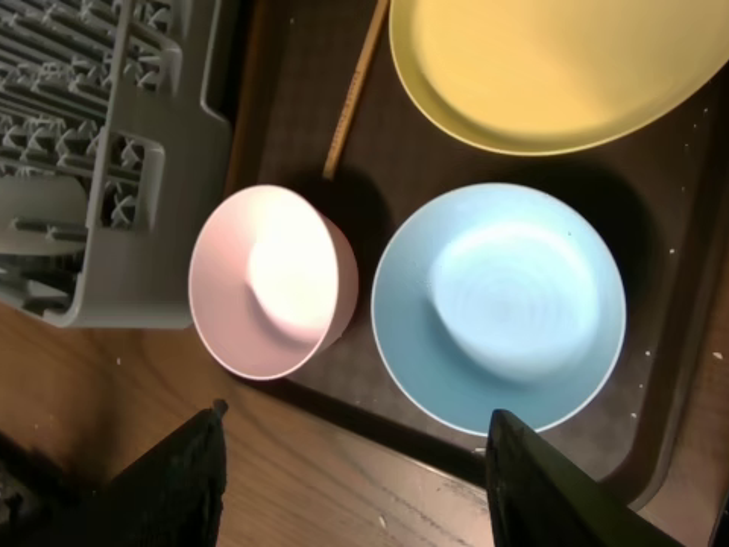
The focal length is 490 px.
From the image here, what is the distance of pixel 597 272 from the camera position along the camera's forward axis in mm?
244

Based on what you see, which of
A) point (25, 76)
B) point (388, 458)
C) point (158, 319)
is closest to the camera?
point (388, 458)

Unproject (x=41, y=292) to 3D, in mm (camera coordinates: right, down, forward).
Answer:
(-246, 14, 366)

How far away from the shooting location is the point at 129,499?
2.53 inches

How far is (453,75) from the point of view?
294 millimetres

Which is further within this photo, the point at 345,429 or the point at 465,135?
the point at 345,429

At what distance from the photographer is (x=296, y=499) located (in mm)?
340

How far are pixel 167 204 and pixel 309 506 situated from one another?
23.3cm

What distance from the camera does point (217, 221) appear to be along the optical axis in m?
0.322

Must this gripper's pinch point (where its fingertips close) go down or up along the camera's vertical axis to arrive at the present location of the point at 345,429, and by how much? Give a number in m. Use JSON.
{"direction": "down", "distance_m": 0.064}

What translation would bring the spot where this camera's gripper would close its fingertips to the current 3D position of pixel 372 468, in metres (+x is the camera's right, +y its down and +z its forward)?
(0.008, 0.090, 0.219)

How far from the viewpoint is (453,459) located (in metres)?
0.286

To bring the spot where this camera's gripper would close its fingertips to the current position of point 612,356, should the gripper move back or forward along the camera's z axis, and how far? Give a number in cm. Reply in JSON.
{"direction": "forward", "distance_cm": 12.5}

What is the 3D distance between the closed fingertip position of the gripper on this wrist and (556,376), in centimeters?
19.0

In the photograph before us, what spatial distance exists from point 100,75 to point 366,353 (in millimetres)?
367

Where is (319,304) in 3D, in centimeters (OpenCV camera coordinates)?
(-3.0, 2.1, 32.8)

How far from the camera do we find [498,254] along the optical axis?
275 millimetres

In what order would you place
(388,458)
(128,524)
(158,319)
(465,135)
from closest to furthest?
1. (128,524)
2. (465,135)
3. (388,458)
4. (158,319)

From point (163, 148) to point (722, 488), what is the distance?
1.214 feet

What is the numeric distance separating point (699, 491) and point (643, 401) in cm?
4.5

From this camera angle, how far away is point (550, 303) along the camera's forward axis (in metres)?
0.261

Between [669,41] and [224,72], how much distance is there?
0.288 m

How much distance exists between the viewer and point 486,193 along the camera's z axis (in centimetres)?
24.4

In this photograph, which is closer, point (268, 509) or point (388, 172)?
point (388, 172)

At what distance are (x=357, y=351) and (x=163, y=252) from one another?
15.8 cm

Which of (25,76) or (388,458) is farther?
(25,76)

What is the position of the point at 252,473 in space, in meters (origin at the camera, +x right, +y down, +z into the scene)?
(-0.082, 0.147, 0.360)
